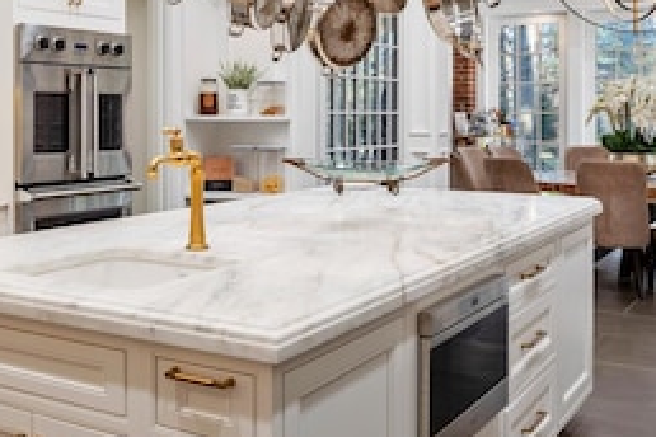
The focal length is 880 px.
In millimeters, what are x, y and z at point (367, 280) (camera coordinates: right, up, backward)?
(77, -124, -1853)

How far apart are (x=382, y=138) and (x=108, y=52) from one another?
324cm

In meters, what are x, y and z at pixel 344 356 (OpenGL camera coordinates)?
(0.03, -0.26, -1.72)

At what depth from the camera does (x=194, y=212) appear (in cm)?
228

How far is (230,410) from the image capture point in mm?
1542

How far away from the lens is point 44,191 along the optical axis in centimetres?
370

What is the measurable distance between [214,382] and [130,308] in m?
0.21

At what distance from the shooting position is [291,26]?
2834mm

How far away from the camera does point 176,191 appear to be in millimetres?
5206

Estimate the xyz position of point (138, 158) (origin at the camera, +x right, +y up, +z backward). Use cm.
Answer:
(-119, 38, -537)

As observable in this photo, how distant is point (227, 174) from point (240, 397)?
4149 mm

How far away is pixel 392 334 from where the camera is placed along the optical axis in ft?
6.26

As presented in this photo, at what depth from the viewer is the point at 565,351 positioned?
3.24 meters

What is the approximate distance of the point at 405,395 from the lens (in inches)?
77.5

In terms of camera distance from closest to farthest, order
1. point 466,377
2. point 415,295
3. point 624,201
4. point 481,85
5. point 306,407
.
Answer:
point 306,407 → point 415,295 → point 466,377 → point 624,201 → point 481,85

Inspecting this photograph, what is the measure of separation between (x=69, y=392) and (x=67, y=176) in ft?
7.42

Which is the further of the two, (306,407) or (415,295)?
(415,295)

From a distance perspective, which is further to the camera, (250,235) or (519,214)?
(519,214)

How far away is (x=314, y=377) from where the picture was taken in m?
1.62

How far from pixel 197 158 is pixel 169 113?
3.10 metres

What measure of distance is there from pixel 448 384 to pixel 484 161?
4087mm

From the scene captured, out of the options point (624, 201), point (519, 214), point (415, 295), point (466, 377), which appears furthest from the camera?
point (624, 201)

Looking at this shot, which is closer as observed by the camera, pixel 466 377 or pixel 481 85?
pixel 466 377
